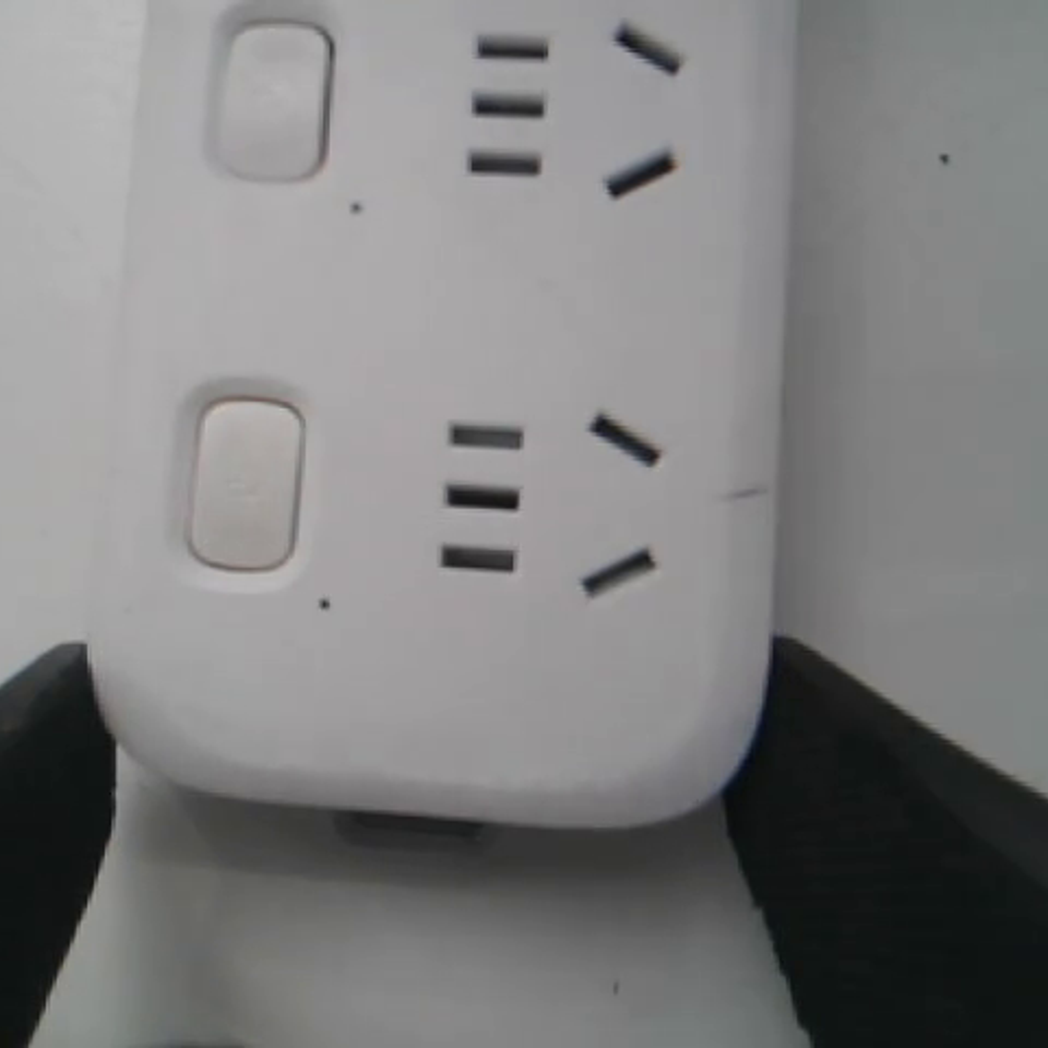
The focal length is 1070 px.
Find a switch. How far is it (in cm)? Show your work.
Location: (271, 121)
Opposite edges: (218, 98), (327, 106)
Size in pixels = sqrt((327 - 218)**2 + (106 - 98)**2) = 109 px
True size ~ 1.2 cm
Distance = focal length * true size / size in pixels = 1070 * 1.2 / 109 = 11.8 cm
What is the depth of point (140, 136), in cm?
12.0
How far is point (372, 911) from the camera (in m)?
0.135
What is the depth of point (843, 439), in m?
0.138
